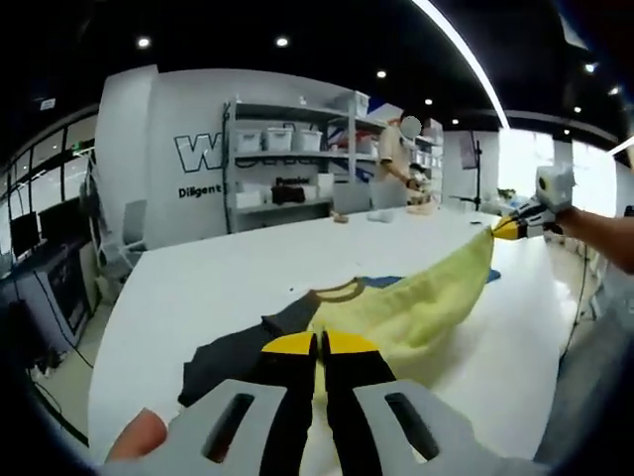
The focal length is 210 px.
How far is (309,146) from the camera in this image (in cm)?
218.6

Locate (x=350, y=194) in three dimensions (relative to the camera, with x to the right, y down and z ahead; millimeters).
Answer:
(345, -509, 2460)

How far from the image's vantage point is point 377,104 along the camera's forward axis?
3.41 m

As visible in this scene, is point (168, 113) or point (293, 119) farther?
point (293, 119)

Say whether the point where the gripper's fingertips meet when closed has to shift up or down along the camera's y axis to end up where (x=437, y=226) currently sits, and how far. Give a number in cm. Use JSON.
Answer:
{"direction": "up", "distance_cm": 11.1}

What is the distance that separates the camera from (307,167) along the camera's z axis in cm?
291.2

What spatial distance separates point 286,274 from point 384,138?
1.55 m

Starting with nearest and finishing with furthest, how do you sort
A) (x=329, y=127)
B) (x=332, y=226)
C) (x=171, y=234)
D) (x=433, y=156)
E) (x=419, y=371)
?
(x=419, y=371), (x=332, y=226), (x=171, y=234), (x=329, y=127), (x=433, y=156)

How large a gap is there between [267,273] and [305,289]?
13.9 cm

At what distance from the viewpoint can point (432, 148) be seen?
418.7 centimetres

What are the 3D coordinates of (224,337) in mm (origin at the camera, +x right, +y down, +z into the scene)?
(-170, 175, 312)

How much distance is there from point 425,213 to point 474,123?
5089 millimetres

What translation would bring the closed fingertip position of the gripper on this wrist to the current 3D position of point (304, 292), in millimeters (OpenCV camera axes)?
(-36, 74, 349)

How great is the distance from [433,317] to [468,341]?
0.599 ft

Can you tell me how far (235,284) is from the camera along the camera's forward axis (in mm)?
502

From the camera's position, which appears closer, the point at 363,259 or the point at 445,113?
the point at 363,259

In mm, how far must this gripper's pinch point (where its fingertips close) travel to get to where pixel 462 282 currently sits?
217

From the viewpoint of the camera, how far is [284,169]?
2.72 meters

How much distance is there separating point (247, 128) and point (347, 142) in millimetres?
1469

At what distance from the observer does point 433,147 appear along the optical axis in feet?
13.68

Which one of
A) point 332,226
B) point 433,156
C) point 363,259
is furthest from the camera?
point 433,156

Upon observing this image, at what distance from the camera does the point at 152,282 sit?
0.47 meters

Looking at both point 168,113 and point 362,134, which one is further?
point 362,134

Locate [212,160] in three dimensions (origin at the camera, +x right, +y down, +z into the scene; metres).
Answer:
(-1.292, -0.920, 2.146)

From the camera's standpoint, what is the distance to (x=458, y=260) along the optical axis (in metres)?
0.24

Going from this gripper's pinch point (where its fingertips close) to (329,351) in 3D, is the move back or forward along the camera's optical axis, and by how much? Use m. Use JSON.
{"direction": "back", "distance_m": 0.038}

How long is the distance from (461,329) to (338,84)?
366.9 cm
